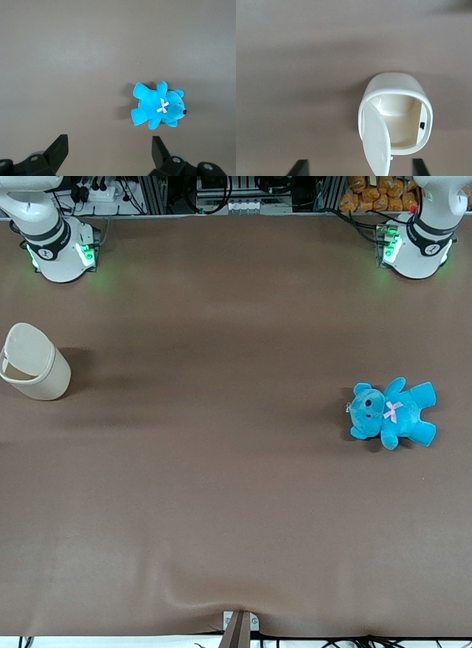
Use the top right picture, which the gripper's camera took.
Question: After going 10 inches forward, am I still short of the trash can @ (395,89)?
a: No
b: Yes
Answer: a

Question: gripper cam: up or down to line up with the trash can @ (395,89)?
a: up
b: down
Answer: a

Question: Sideways, where's the trash can @ (395,89) compared to the fingertips?
a: 1.7 inches left
b: 1.7 inches right
Answer: b

